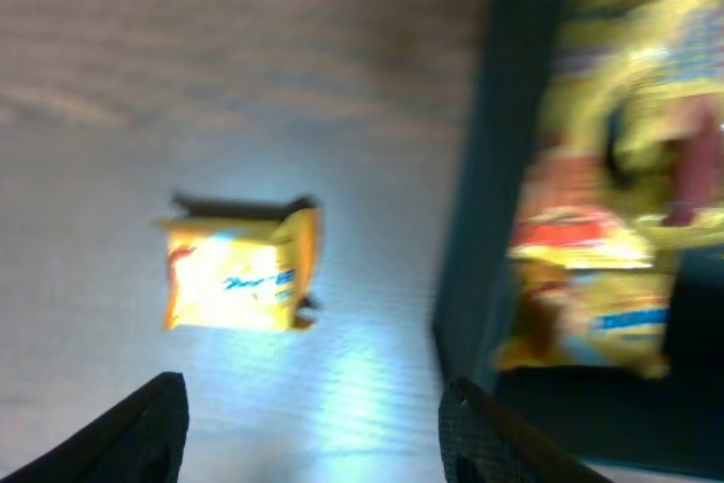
Is the yellow packet @ (240, 260) on the left or right of the gripper as seen in the photo?
[1] right [2] left
=> [2]
How far forward along the approach axis does the yellow packet @ (240, 260) sit relative to the gripper's fingertips?
[1] 15.8cm [2] 10.7cm [3] 7.3cm [4] 23.2cm
=> [2]
